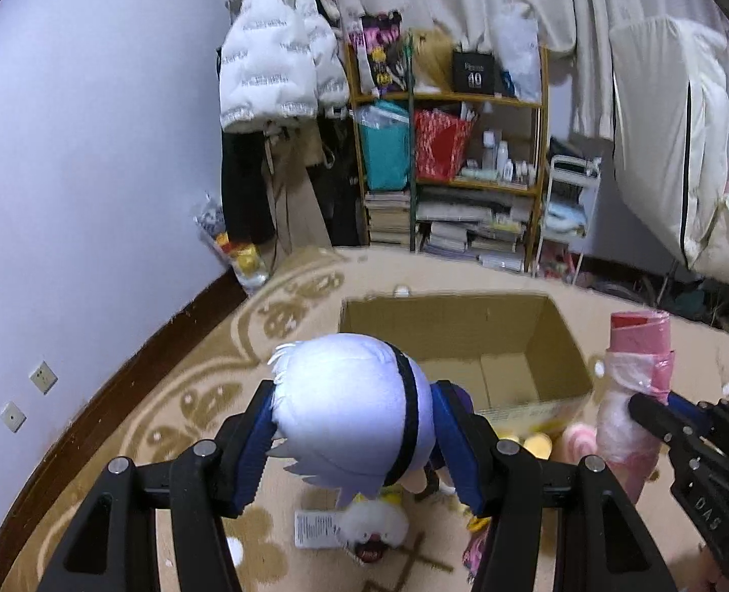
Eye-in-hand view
Prompt: what depth is the point at (130,264) at
[metres] Number only.
Response: 0.891

Prompt: what depth is the point at (195,378) at
[metres] Number only.
Response: 0.416

Prompt: what depth is the point at (213,129) at
[metres] Number only.
Response: 1.055

Prompt: what depth is the point at (313,125) at
[metres] Number only.
Response: 1.049

Prompt: what depth is the point at (350,238) at
[metres] Number only.
Response: 1.330

Prompt: what depth is the point at (430,507) at
[metres] Number only.
Response: 0.256

Prompt: Distance of the point at (545,166) from the lens (metres)? Number only.
Response: 0.879

